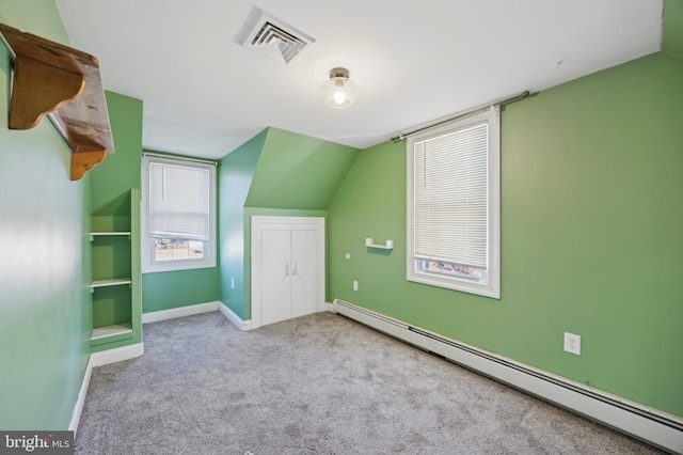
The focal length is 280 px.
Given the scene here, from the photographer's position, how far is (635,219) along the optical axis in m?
1.77

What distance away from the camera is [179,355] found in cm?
288

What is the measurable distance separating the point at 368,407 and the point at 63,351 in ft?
6.49

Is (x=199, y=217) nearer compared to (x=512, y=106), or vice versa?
(x=512, y=106)

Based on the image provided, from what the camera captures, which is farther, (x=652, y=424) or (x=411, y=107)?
(x=411, y=107)

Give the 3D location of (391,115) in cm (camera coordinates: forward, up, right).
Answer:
(270, 109, 49)

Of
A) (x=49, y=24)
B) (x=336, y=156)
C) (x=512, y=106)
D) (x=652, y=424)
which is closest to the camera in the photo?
(x=49, y=24)

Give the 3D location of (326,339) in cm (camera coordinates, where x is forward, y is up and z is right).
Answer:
(330, -134, -19)

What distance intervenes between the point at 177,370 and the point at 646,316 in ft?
12.0

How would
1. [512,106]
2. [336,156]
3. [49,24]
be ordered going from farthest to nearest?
[336,156]
[512,106]
[49,24]

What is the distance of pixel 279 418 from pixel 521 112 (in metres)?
3.02

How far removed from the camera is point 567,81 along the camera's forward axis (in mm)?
2027

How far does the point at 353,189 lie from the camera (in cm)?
397

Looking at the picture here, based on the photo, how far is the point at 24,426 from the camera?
1.02m

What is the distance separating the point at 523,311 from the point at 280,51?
104 inches

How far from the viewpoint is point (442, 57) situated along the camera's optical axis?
5.73 feet

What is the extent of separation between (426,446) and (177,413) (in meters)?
1.73

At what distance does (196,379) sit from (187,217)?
248 centimetres

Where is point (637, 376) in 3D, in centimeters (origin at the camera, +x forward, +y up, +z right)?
(177, -96, 191)

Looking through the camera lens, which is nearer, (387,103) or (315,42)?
(315,42)

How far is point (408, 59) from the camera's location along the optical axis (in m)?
1.77

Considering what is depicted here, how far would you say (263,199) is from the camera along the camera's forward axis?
12.1 ft

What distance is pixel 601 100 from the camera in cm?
190
